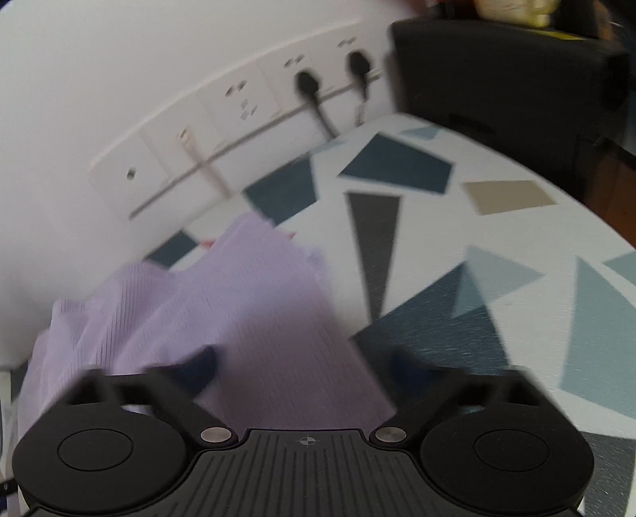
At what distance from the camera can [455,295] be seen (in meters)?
0.19

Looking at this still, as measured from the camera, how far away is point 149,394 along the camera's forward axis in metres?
0.07

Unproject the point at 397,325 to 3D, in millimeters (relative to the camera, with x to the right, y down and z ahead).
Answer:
(63, 32, 191)

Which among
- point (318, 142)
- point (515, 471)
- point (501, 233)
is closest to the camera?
point (515, 471)

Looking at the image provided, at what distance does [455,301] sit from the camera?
0.18 m

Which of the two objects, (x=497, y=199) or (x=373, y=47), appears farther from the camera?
(x=373, y=47)

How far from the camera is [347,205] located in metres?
0.29

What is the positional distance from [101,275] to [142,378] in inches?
15.89

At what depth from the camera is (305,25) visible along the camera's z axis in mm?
287

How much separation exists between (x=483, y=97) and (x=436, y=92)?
0.08 meters

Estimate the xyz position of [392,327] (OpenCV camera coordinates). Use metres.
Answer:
(0.059, 0.033, 0.192)

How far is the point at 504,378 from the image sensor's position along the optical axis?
0.240ft

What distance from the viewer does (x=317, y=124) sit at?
38.5 centimetres

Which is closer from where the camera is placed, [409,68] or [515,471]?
[515,471]

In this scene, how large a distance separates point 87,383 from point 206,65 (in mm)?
363

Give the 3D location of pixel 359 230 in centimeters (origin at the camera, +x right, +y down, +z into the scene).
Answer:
(5.0, -4.1, 25.8)

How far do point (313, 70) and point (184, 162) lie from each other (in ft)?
0.69

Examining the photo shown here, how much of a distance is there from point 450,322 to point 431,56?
31.7cm

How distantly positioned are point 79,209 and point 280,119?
0.30 metres

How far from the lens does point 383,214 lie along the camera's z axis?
0.26 metres

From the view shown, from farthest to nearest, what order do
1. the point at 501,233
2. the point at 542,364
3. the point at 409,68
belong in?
the point at 409,68, the point at 501,233, the point at 542,364

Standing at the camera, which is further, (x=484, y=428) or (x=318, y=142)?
(x=318, y=142)

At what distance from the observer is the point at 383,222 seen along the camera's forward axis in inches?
10.03
